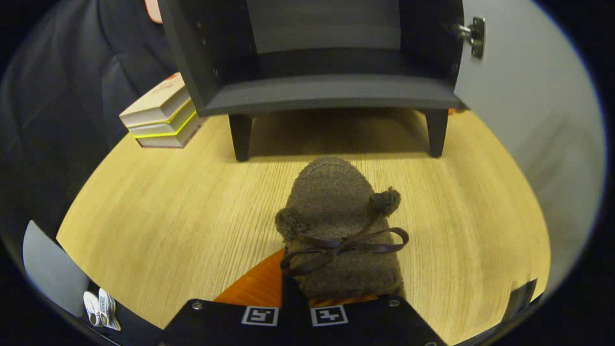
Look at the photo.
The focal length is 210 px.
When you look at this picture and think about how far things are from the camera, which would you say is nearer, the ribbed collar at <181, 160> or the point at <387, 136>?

no ribbed collar visible

Range to the point at <303, 96>? (in centimetres) Roughly is fine. Just the number.

25

